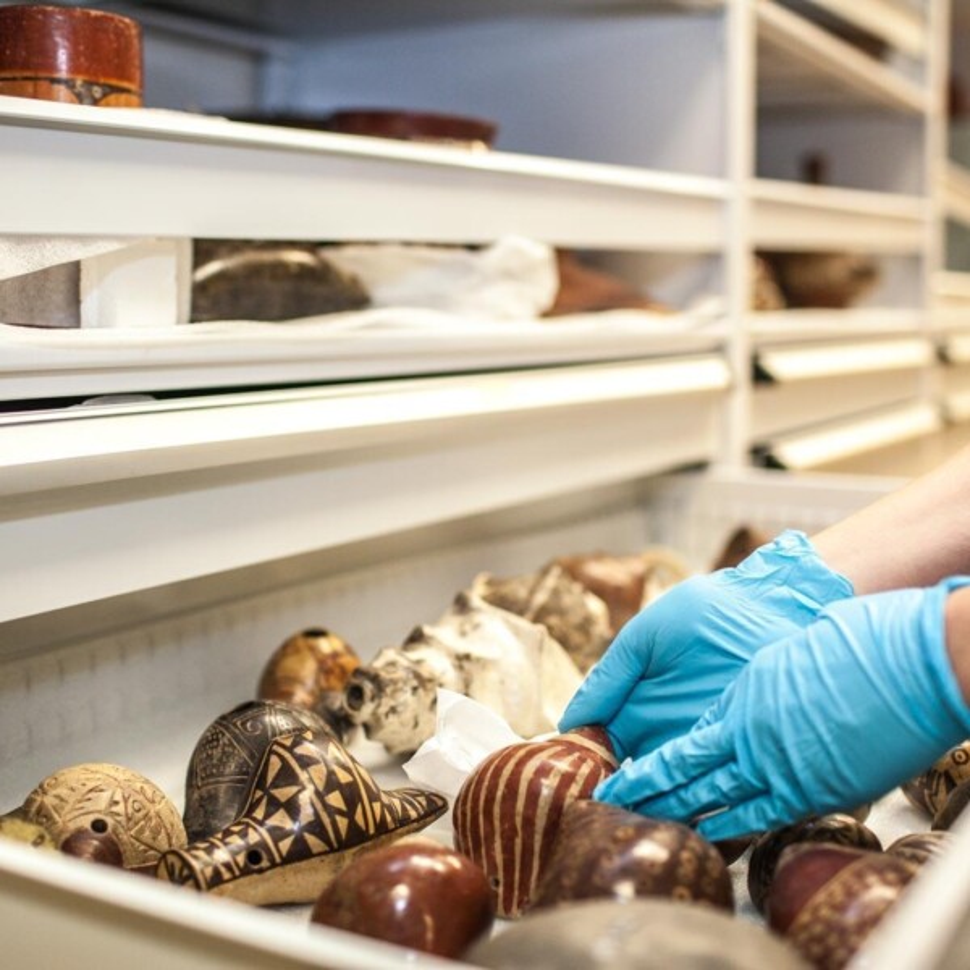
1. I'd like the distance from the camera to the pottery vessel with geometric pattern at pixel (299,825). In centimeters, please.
100.3 centimeters
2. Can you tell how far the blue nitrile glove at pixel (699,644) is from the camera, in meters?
1.126 meters
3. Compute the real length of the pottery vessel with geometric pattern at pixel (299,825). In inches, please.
5.2 inches
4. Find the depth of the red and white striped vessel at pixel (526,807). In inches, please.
39.7 inches
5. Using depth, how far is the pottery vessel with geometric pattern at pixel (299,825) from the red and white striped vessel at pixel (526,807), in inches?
4.2 inches
